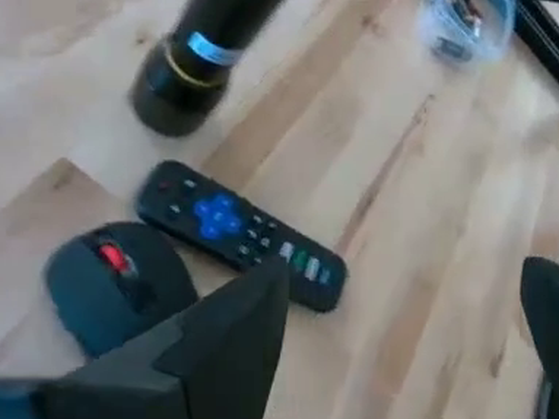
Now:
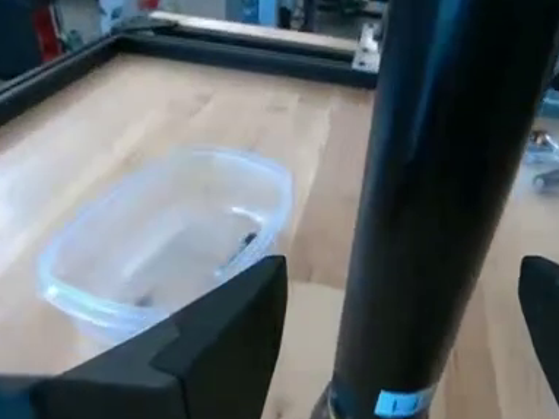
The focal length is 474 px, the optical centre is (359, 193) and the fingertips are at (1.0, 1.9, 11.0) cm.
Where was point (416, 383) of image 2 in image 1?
[223, 40]
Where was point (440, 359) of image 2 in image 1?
[248, 37]
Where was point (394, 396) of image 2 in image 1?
[203, 39]
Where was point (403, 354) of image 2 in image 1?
[221, 17]
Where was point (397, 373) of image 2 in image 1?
[217, 27]
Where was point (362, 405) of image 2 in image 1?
[187, 36]
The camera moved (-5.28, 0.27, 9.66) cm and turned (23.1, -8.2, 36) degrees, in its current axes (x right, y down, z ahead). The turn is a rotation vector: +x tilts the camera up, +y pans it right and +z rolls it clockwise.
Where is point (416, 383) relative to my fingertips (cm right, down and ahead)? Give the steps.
Same point in image 1: (223, 40)
Lens distortion: small
With the camera's turn undone = (223, 40) rotated by (-23.1, 8.2, -36) degrees = (289, 309)
Disparity in x = 289 - 416 = -127 px
Pixels from centre = 289 - 359 = -70 px
Depth = (focal length * move right - pixels from centre * move ahead) / disparity = (474 * (-5.28) - (-70) * 9.66) / (-127) = (-2502.72 - (-676.2)) / (-127) = -1826.52 / (-127) = 14.4 cm
Right of the camera = (x - centre x) * depth / focal length = (416 - 359) * 14.4 / 474 = 1.7 cm
Down from the camera = (y - centre y) * depth / focal length = (383 - 193) * 14.4 / 474 = 5.8 cm
Offset = (right, down, depth) - fingertips = (1.7, 5.8, 14.4) - (1.0, 1.9, 11.0) = (0.7, 3.9, 3.4) cm
Between the fingers? no
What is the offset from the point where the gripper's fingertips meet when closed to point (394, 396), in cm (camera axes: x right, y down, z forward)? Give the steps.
Same point in image 1: (203, 39)
Lens distortion: small
With the camera's turn undone = (203, 39) rotated by (-23.1, 8.2, -36) degrees = (273, 320)
Disparity in x = 273 - 394 = -121 px
Pixels from centre = 273 - 359 = -86 px
Depth = (focal length * move right - pixels from centre * move ahead) / disparity = (474 * (-5.28) - (-86) * 9.66) / (-121) = (-2502.72 - (-830.76)) / (-121) = -1671.96 / (-121) = 13.8 cm
Right of the camera = (x - centre x) * depth / focal length = (394 - 359) * 13.8 / 474 = 1.0 cm
Down from the camera = (y - centre y) * depth / focal length = (396 - 193) * 13.8 / 474 = 5.9 cm
Offset = (right, down, depth) - fingertips = (1.0, 5.9, 13.8) - (1.0, 1.9, 11.0) = (0.0, 4.0, 2.8) cm
Between the fingers? no
